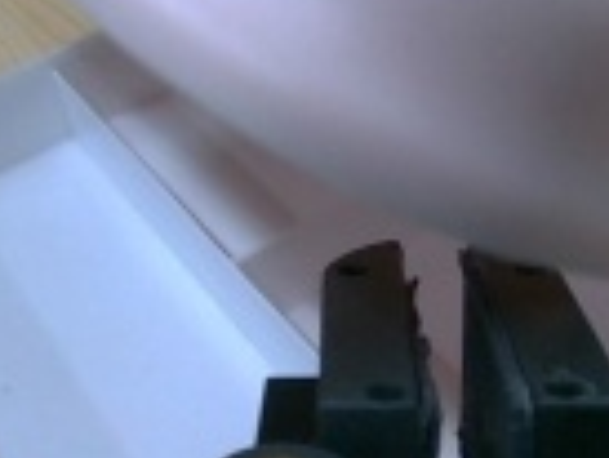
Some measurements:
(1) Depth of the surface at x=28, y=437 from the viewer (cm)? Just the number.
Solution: 21.7
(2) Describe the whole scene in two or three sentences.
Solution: Two dark gripper fingers reach in from the bottom of a blurry close-up. A white, shallow, open box or tray fills the left side, and a large, pale, out-of-focus shape covers the upper right. A bit of light wood-like surface shows in the top left corner.
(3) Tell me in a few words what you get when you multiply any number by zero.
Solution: Always zero.
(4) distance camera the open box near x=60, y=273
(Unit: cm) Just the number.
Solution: 25.3
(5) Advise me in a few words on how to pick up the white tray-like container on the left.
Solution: Grip its raised rim gently.
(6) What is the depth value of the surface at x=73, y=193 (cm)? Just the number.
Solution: 27.4
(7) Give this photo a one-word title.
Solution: Gripper
